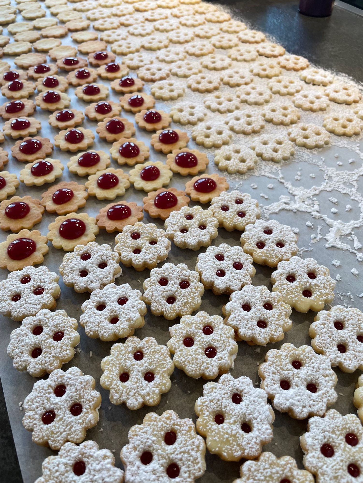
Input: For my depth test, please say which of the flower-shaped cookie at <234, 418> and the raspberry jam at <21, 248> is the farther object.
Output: The raspberry jam.
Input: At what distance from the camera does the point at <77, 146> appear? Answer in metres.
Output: 0.473m.
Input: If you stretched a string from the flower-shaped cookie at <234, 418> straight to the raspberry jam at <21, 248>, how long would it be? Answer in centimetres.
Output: 19.2cm.
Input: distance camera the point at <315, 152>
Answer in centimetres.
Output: 47.5cm.
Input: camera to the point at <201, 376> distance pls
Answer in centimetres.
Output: 32.1cm.
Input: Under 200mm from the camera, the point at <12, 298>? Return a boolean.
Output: False
